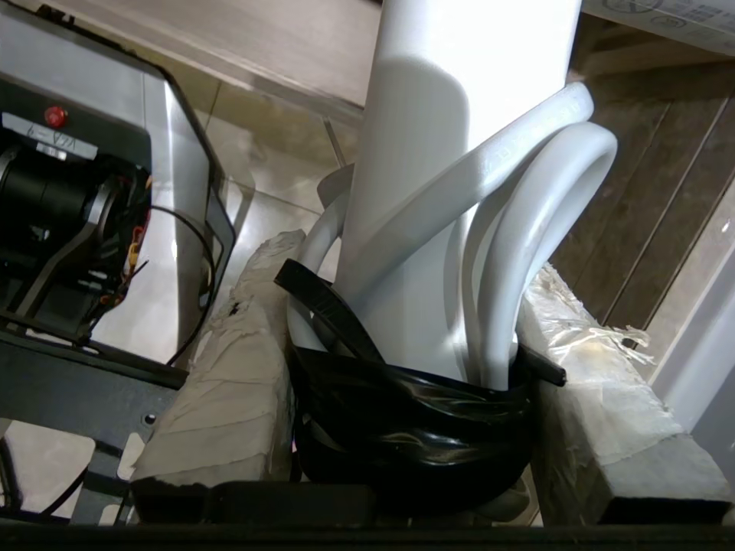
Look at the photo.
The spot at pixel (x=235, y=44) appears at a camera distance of 27in.
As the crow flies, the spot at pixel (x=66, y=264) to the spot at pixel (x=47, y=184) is 5in.
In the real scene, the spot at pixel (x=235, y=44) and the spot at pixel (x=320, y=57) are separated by 5in, point to point.
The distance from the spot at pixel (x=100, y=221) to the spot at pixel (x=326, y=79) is 16in.
